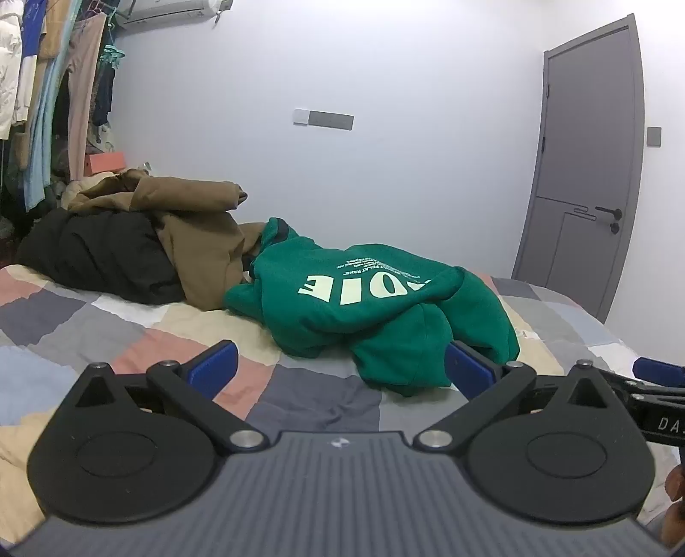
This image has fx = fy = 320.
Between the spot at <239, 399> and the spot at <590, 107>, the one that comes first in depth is the spot at <239, 399>.
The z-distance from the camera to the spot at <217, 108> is 180 cm.
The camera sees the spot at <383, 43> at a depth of 171 cm.
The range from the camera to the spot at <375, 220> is 207 cm.
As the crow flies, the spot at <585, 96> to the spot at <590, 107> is 11 cm.
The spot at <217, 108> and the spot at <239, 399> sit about 199 cm from each other.
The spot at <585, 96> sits 134 cm from the camera.
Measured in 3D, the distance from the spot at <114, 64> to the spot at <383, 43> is 173 cm.
